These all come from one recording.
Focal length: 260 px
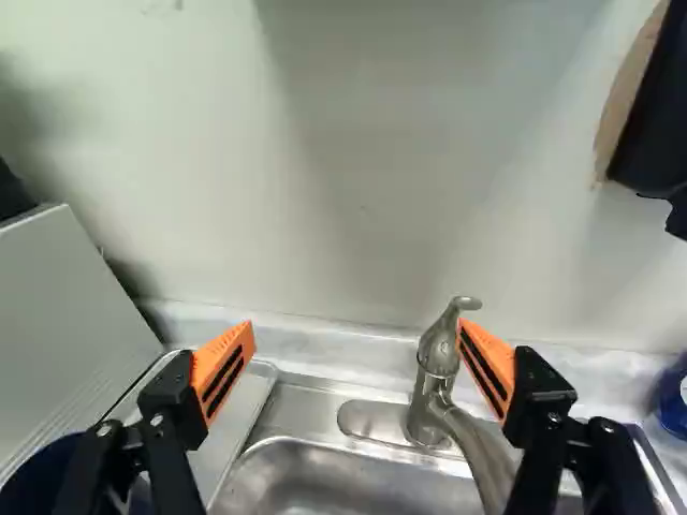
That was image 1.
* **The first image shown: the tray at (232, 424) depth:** 392 mm
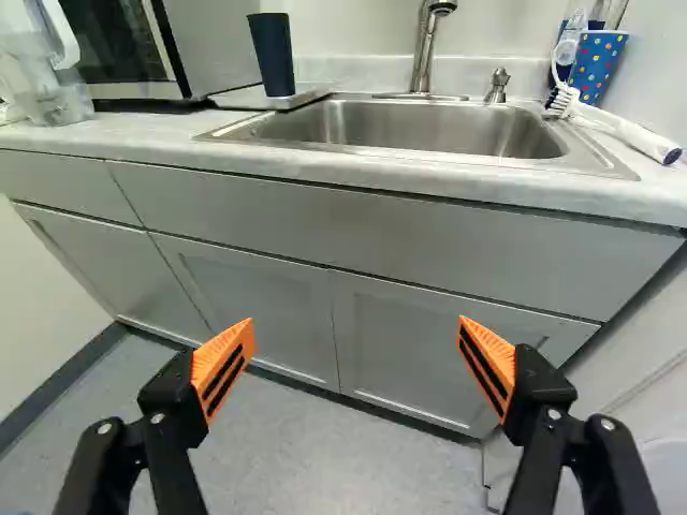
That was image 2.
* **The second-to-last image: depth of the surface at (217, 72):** 266 mm
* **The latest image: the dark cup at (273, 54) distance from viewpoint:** 543 mm
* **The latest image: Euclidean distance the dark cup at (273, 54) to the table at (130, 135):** 333 mm
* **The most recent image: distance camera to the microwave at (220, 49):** 618 mm
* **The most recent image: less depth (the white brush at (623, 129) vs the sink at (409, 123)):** the white brush
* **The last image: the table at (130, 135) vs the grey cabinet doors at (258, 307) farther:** the grey cabinet doors
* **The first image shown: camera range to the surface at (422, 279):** 361 mm
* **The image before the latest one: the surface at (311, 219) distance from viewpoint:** 342 mm
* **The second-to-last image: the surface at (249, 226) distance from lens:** 368 mm
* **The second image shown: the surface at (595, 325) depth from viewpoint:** 385 mm
